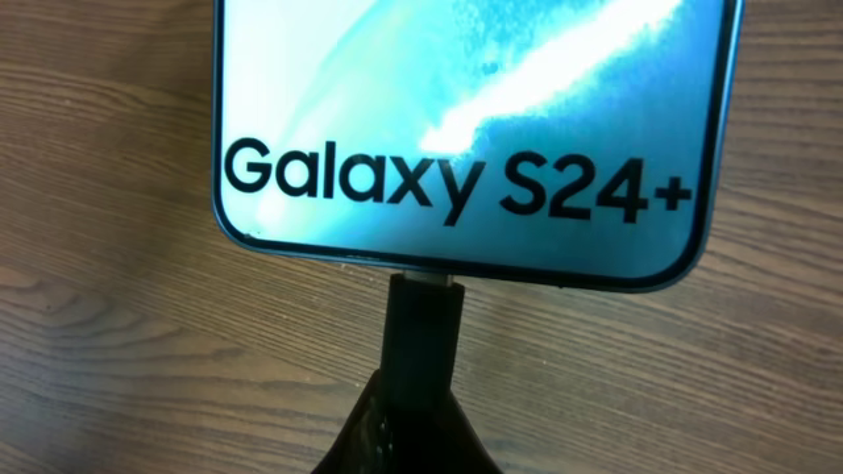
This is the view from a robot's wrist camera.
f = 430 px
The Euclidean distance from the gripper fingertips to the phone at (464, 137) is 0.059 meters.
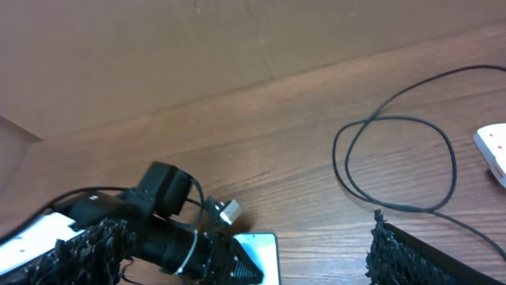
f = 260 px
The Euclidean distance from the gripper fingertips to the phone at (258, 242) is 0.372 meters.
